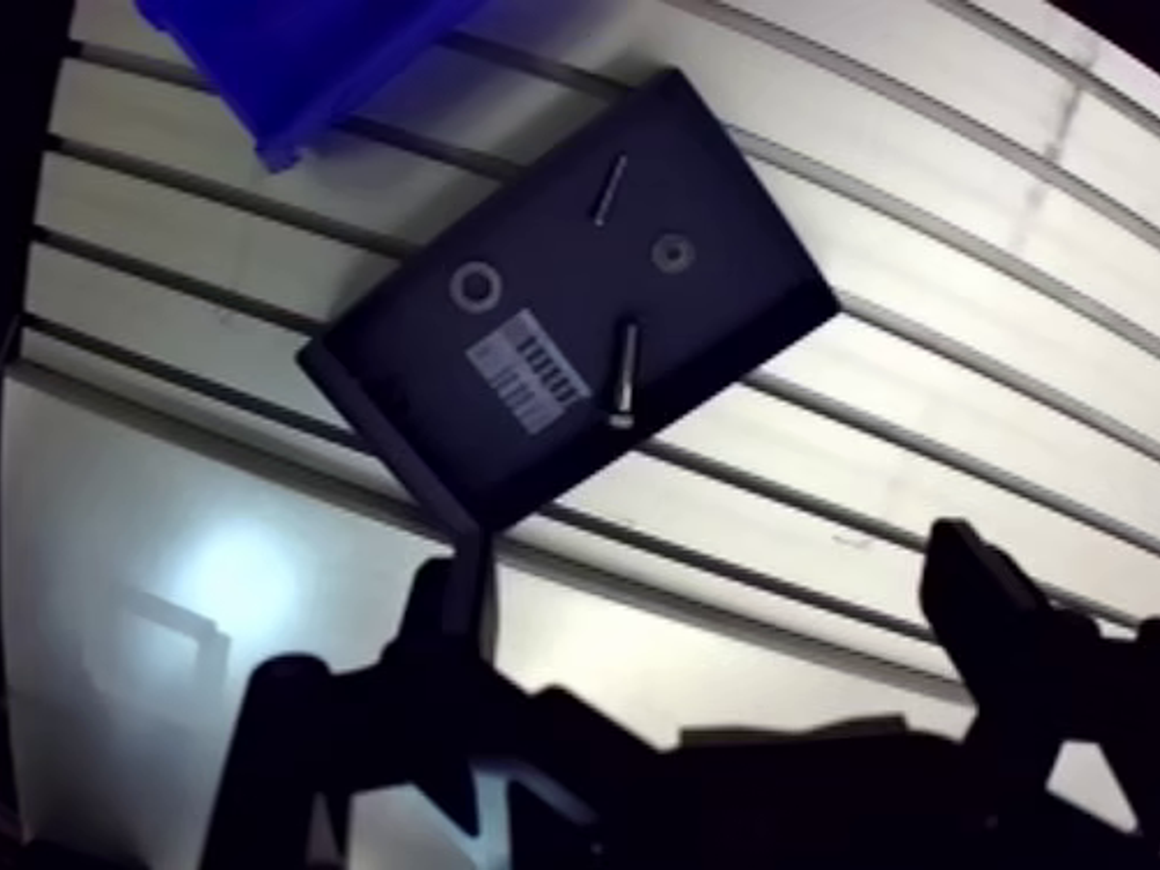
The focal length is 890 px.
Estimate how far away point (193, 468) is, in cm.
43.4
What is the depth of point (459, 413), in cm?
41.8
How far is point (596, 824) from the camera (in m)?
0.09
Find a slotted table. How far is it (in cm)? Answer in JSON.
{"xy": [1015, 348], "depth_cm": 39.0}
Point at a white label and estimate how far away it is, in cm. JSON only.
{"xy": [526, 371], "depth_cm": 40.8}
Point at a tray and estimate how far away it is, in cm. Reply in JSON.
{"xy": [406, 382], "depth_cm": 41.5}
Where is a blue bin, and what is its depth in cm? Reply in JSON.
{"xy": [288, 61], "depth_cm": 36.2}
